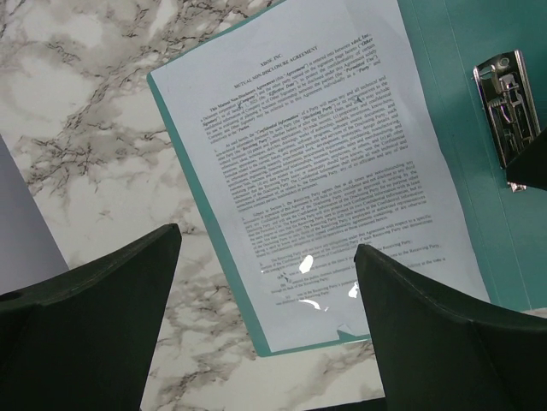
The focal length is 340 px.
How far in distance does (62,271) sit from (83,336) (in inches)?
15.61

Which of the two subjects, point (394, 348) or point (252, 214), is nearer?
point (394, 348)

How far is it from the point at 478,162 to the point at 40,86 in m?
0.429

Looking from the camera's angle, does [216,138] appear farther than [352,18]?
Yes

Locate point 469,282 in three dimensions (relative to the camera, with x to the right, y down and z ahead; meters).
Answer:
(0.165, 0.062, 0.281)

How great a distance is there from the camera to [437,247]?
0.281m

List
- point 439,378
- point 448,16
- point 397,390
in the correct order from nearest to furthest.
point 439,378 < point 397,390 < point 448,16

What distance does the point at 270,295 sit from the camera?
33.5cm

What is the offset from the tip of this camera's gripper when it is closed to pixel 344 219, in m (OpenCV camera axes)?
(0.067, -0.010, 0.148)

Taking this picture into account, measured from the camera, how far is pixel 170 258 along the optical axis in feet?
0.493

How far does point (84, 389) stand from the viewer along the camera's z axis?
0.082 m

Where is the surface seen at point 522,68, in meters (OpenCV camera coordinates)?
(0.177, -0.101, 0.237)

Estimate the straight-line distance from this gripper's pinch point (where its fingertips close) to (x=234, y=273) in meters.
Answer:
0.199

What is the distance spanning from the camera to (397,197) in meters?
0.281

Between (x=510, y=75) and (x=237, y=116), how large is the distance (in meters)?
0.215

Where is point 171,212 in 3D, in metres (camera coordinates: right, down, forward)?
(-0.107, 0.003, 0.343)

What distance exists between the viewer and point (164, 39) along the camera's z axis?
30.5 cm

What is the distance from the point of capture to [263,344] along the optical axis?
0.350 meters

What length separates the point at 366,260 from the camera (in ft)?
0.430

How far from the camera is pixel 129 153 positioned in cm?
34.1

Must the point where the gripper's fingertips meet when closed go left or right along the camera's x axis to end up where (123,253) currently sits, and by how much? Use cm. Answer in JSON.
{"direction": "left", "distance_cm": 4.6}

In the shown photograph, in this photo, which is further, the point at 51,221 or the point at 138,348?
the point at 51,221

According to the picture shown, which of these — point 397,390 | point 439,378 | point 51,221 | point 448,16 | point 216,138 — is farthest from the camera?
point 51,221

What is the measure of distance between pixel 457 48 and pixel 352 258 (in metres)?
0.185

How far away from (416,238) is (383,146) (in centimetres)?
8.3

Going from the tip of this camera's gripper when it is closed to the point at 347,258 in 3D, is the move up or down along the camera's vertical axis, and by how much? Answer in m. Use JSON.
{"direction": "down", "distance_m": 0.025}

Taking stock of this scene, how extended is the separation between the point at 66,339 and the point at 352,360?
305 mm
